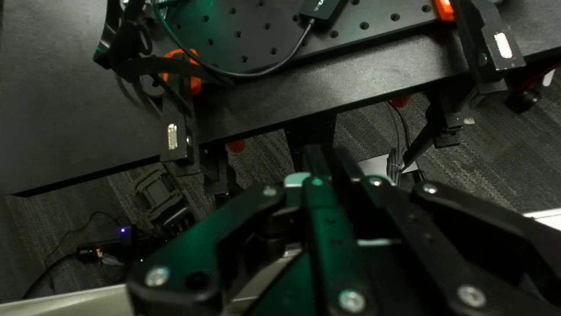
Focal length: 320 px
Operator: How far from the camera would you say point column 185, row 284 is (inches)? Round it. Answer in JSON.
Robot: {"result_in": 3}
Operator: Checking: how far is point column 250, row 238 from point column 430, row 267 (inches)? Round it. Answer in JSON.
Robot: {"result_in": 2}
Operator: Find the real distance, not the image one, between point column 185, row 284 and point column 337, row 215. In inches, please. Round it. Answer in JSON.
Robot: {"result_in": 2}
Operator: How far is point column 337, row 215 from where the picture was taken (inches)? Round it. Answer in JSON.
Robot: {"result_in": 4}
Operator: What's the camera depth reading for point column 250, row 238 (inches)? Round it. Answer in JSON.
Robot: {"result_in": 4}
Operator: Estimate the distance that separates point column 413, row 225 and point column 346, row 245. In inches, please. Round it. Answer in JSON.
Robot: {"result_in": 1}
